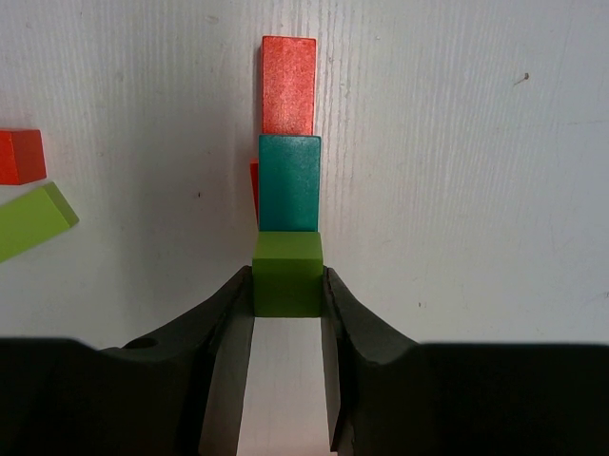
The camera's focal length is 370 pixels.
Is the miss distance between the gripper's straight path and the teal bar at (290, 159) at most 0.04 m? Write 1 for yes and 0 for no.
1

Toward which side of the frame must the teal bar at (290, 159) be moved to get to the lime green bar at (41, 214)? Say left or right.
left

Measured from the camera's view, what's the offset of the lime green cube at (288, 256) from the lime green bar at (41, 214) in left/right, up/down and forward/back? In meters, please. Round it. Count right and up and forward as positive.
(+0.13, -0.02, -0.05)

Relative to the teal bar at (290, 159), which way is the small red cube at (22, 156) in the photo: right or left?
left

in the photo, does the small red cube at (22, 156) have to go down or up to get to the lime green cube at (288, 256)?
down

